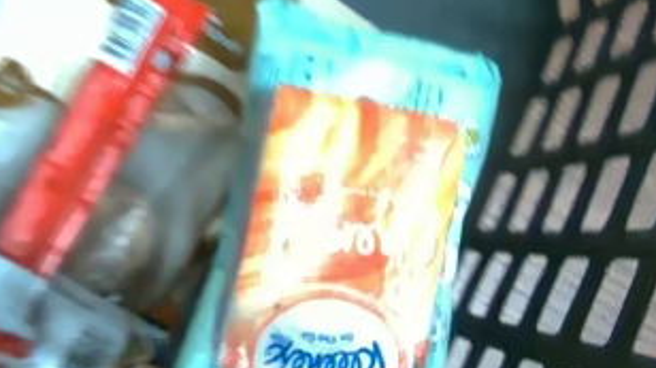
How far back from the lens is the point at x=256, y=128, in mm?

Maybe 183 mm.

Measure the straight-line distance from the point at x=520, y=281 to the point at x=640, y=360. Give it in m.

Estimated: 0.070 m.

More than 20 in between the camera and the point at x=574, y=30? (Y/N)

N

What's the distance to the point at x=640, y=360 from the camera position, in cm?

The depth is 18.3 cm.

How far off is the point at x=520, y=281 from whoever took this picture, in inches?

Around 9.9 in.

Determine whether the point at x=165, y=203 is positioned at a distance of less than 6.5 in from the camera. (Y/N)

N

